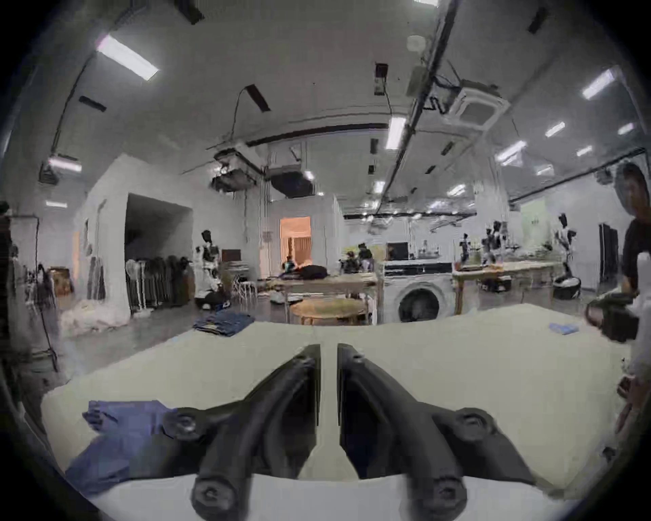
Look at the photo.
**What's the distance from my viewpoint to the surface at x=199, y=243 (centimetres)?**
about 429.9 centimetres

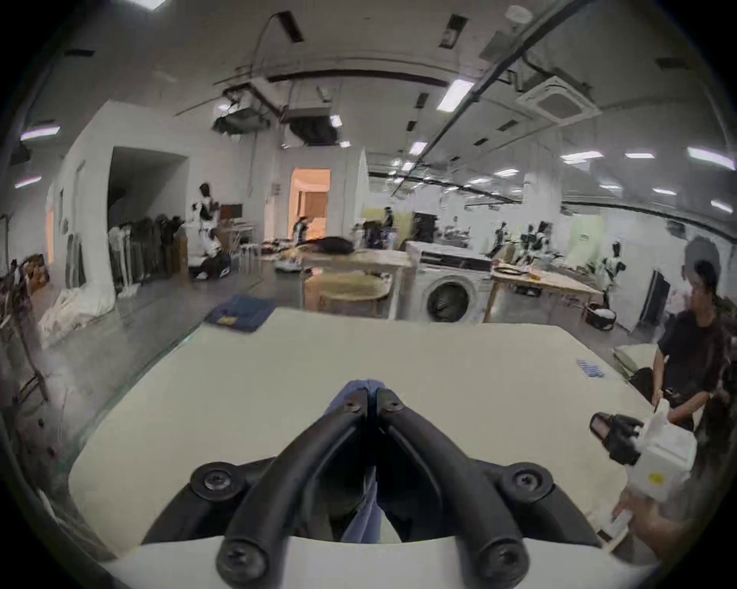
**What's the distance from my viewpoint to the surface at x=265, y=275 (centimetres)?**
about 345.7 centimetres

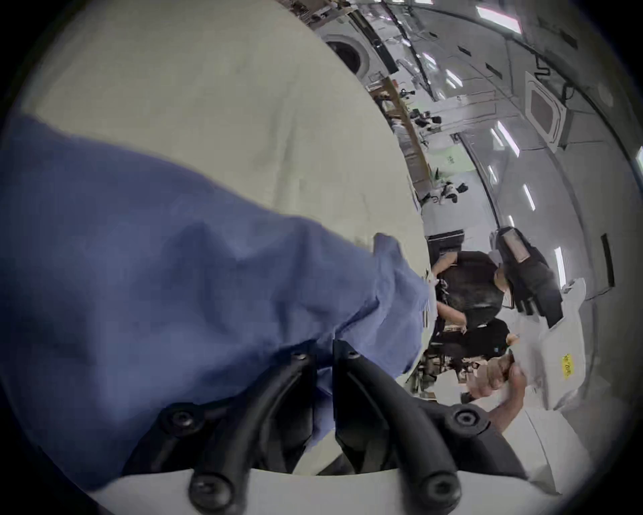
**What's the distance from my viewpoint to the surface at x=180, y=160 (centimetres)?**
about 11.9 centimetres

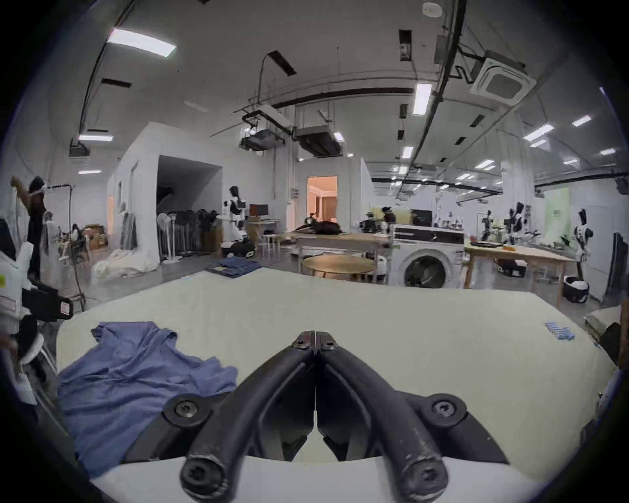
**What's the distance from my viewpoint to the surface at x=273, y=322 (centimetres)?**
about 52.6 centimetres

